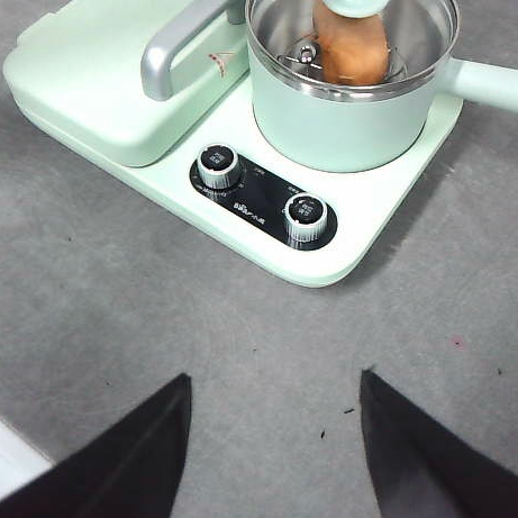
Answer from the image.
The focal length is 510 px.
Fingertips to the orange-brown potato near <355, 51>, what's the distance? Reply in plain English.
The orange-brown potato near <355, 51> is located 31.8 cm from the end effector's fingertips.
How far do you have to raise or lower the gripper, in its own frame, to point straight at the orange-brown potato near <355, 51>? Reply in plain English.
The gripper's vertical error to the orange-brown potato near <355, 51>, expressed in its own frame, is 8.5 cm up.
